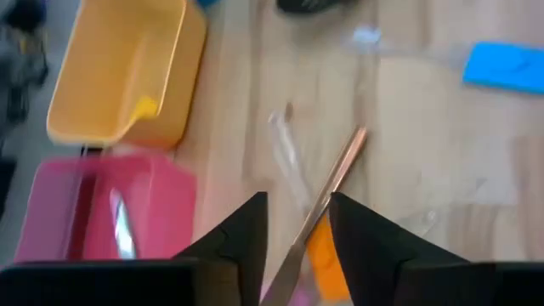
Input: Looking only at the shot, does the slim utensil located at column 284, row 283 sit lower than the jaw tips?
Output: Yes.
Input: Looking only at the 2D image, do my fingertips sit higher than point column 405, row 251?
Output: Yes.
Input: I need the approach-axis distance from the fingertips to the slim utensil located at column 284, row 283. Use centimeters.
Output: 8 centimeters.
